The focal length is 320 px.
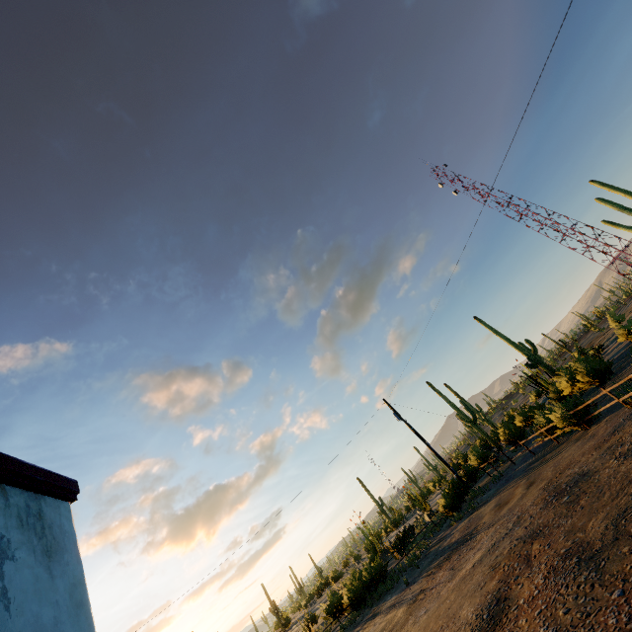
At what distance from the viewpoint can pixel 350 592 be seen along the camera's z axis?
64.2 feet

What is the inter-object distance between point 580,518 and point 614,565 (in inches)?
101

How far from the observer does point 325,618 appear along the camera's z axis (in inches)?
876

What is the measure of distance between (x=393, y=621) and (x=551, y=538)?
8.62m

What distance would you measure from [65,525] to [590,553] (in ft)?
25.5

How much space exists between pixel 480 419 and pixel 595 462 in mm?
34804

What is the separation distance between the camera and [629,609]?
3789 mm

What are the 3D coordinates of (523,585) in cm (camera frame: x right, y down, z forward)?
(406, 526, 618)

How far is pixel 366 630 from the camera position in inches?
559

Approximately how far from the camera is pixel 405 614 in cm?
1148

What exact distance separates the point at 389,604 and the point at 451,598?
8.25 meters

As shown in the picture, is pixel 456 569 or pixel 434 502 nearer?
pixel 456 569

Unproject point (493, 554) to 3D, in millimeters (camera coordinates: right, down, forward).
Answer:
(5114, 6881, 9117)

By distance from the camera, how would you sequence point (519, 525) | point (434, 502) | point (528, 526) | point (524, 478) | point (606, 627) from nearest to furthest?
point (606, 627)
point (528, 526)
point (519, 525)
point (524, 478)
point (434, 502)

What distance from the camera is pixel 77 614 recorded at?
3010 mm

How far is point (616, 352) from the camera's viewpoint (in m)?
24.8

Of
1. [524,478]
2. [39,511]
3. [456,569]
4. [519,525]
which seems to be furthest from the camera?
[524,478]

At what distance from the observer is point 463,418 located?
31250 mm

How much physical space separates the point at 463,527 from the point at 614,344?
1198 inches

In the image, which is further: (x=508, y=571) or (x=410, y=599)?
(x=410, y=599)

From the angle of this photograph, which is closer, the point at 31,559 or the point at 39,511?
the point at 31,559

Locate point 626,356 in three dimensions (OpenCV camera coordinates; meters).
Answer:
(19.75, 2.61, 20.09)

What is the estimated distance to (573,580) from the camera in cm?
502
